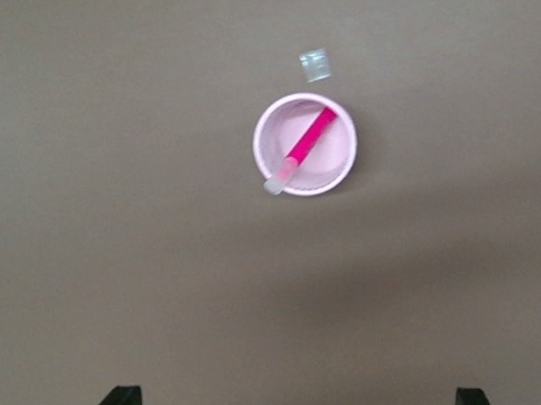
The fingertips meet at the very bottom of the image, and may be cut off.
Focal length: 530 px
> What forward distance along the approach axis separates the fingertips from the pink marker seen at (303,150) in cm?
Roughly 34.1 centimetres.
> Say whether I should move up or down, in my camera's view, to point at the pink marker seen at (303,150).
It has to go up to point at the pink marker seen at (303,150).
